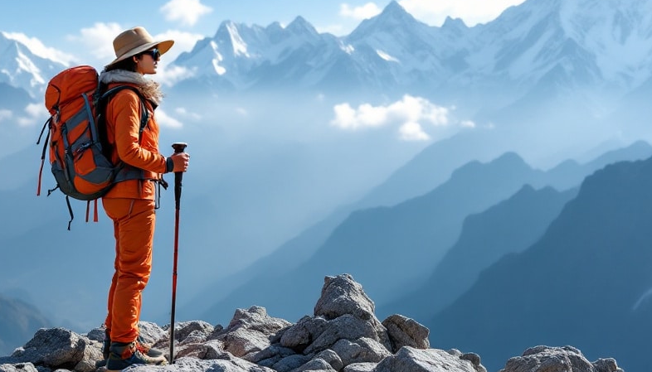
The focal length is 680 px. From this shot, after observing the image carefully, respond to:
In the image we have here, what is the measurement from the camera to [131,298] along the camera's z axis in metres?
10.5

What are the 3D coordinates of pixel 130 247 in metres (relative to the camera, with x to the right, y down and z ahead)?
(-2.93, 0.92, 10.23)

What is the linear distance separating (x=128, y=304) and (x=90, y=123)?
282 centimetres

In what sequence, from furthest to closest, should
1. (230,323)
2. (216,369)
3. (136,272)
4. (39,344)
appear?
1. (230,323)
2. (39,344)
3. (136,272)
4. (216,369)

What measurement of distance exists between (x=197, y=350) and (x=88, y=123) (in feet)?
16.4

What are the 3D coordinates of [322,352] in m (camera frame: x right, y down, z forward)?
(-0.07, 2.97, 12.17)

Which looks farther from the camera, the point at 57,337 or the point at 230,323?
the point at 230,323

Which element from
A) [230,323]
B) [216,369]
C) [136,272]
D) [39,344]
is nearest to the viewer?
[216,369]

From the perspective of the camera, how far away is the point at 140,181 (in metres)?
10.0

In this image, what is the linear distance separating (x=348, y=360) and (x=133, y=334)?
3.84 m

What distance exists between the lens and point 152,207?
10321 millimetres

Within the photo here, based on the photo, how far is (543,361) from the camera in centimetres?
1337

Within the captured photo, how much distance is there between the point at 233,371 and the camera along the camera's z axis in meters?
8.79

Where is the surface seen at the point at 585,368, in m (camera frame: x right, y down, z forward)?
(5.34, 3.76, 14.08)

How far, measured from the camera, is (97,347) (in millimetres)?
12494

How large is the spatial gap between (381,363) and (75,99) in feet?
20.5

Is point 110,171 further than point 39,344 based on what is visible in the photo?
No

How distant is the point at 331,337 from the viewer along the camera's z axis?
13.2 meters

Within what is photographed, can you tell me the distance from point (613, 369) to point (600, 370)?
0.30 metres

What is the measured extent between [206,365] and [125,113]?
3.64 metres

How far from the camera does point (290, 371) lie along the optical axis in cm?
1206

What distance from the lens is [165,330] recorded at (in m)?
16.0
